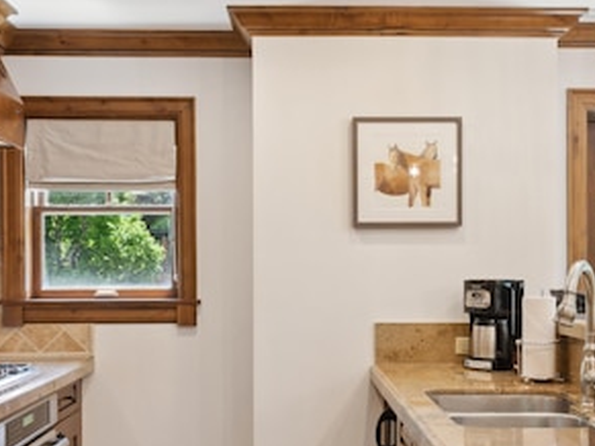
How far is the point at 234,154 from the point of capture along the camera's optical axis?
368cm

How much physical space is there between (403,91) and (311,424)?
1.52 meters

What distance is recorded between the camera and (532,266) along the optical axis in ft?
10.8

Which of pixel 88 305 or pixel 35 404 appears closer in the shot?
pixel 35 404

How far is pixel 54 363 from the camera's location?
138 inches

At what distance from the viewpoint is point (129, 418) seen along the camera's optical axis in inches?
140

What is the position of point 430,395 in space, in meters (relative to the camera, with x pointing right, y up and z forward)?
(0.44, -0.58, 2.44)

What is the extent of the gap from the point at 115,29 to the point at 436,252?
1831 millimetres

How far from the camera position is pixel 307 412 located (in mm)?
3228

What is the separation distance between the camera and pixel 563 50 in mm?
3606

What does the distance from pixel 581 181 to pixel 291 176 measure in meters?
1.38

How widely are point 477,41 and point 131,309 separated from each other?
6.62 feet

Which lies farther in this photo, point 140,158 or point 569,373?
point 140,158

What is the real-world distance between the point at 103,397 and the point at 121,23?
1.76m

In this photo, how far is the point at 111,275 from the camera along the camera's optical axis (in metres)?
3.74

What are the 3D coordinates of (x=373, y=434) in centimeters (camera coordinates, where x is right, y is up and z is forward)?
(33, -93, 320)

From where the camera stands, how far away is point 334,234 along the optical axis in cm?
329

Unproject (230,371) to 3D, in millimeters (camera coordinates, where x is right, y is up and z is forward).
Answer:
(-326, -723, 3587)

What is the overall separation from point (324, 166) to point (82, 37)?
1.34 m

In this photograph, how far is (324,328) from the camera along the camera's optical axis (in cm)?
326

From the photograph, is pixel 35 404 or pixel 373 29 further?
pixel 373 29
